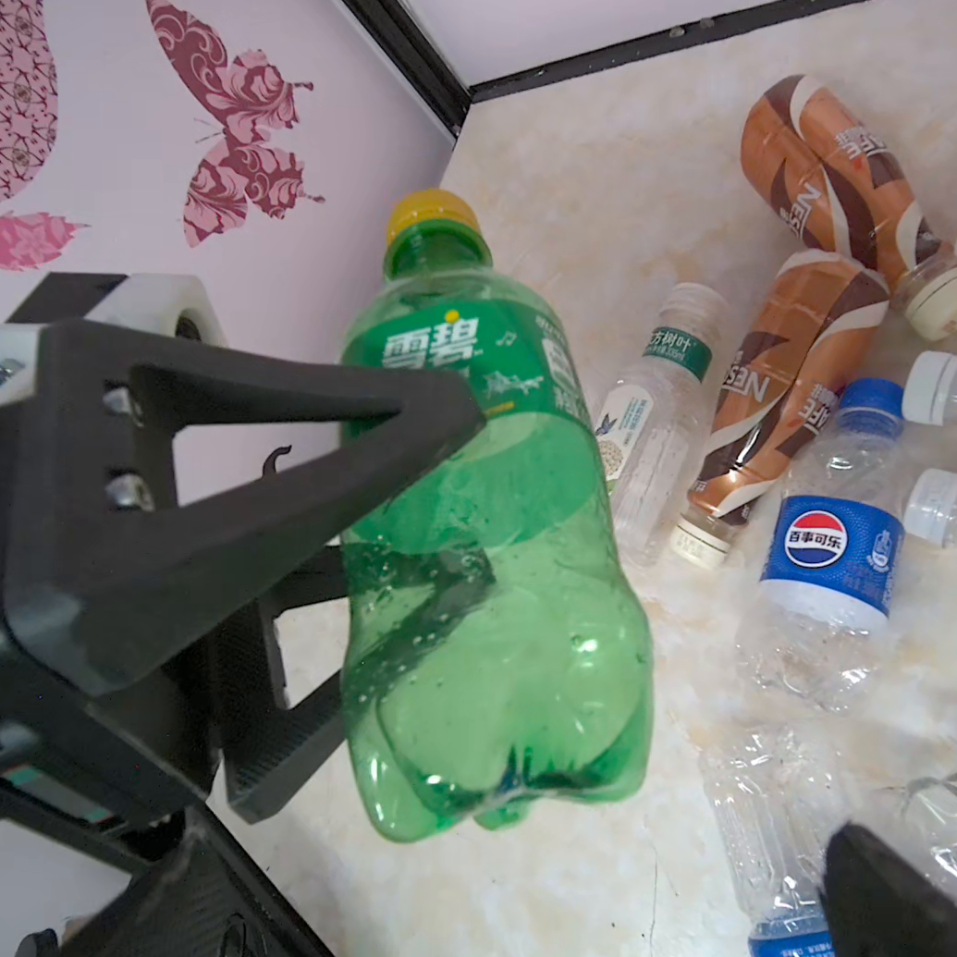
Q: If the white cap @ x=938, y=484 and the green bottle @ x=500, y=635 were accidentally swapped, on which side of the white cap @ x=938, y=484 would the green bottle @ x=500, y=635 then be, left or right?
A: right
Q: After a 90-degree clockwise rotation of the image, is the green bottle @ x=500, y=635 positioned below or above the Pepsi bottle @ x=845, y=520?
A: above
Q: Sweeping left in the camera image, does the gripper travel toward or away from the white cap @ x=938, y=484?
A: away from
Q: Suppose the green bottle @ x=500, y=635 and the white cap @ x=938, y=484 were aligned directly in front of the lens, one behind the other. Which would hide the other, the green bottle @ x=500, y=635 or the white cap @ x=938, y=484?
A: the green bottle
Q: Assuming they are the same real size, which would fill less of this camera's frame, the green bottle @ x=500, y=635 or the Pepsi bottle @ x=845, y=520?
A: the Pepsi bottle
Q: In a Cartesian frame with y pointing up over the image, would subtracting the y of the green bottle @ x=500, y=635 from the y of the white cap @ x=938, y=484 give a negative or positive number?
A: positive
